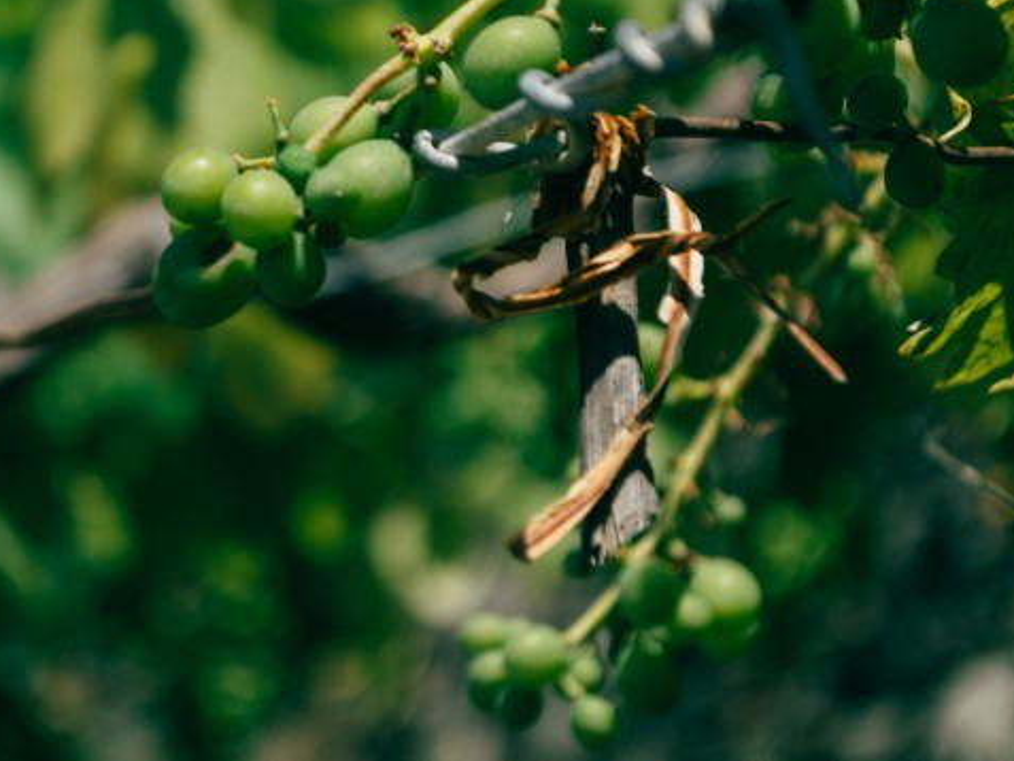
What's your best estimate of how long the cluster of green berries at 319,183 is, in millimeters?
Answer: 59
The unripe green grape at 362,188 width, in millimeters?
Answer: 11
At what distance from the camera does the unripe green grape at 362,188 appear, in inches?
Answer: 13.3
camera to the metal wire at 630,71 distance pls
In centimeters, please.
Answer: 32.2
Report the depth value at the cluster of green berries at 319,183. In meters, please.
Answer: 0.340
